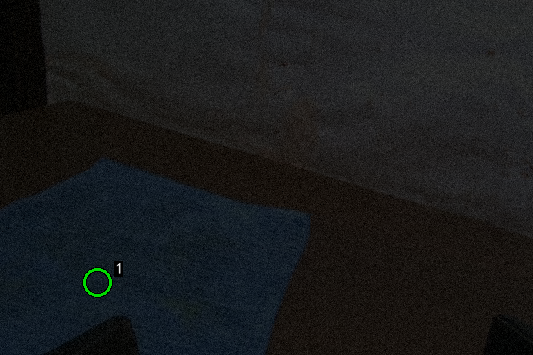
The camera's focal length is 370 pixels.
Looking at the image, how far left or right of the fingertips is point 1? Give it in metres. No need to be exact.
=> left 0.19
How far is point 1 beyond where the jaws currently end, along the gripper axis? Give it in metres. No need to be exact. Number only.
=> 0.17
